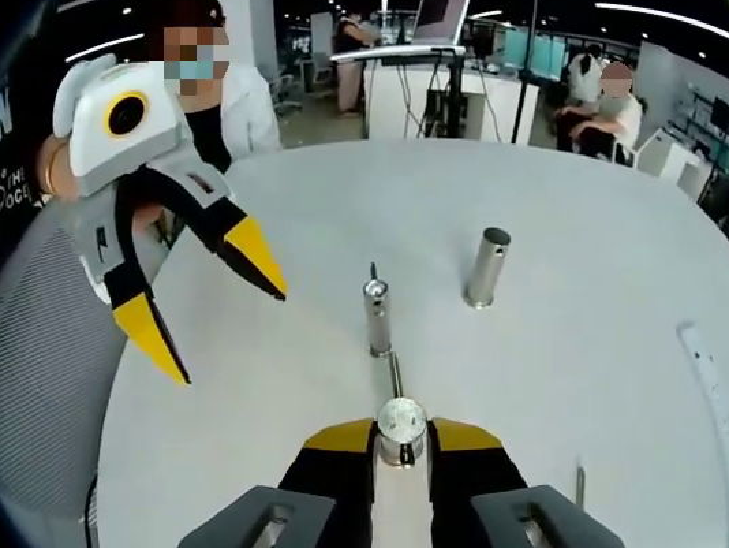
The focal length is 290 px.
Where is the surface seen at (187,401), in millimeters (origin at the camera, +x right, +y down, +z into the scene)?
(-135, 91, 172)

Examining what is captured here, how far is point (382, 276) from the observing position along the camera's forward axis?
246mm

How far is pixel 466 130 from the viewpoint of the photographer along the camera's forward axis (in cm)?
192.4

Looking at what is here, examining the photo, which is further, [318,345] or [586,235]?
[586,235]

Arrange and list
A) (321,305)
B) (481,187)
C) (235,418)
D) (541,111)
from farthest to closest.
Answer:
(541,111) > (481,187) > (321,305) > (235,418)

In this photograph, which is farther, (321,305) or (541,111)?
(541,111)

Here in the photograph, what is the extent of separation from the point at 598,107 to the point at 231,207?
276.6cm

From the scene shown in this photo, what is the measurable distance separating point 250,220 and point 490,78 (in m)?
2.02

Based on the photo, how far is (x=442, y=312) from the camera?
0.21 meters

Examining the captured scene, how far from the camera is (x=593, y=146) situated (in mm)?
1469

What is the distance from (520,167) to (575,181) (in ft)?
0.34

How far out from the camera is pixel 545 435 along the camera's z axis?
13.7 cm

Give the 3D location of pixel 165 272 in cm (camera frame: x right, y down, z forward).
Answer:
(-22.8, -0.5, 27.5)

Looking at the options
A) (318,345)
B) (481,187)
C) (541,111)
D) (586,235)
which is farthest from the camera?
(541,111)

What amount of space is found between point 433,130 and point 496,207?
7.343ft

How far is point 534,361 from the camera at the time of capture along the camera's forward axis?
17.6 centimetres

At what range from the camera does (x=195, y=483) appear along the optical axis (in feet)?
0.42

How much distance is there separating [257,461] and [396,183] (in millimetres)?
333

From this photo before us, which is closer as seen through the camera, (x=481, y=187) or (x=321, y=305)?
(x=321, y=305)

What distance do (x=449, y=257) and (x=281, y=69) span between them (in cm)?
477.7

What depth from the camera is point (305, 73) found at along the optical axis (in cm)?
373.1

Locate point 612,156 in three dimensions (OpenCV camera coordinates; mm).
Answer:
(1770, -909, 1403)

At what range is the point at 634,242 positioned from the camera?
26.3 centimetres
